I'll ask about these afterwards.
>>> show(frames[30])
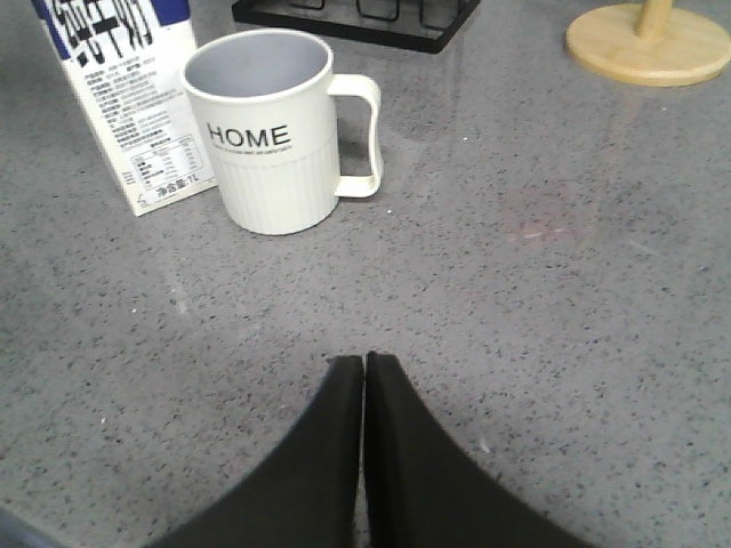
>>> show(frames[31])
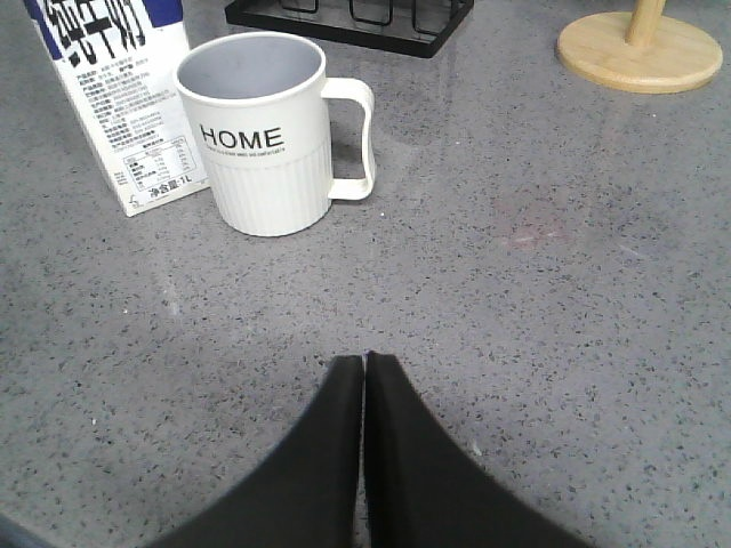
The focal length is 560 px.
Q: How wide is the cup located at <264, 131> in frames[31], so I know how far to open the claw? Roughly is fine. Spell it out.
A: one hundred one millimetres
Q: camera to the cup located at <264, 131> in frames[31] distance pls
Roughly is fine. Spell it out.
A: two hundred ninety-six millimetres
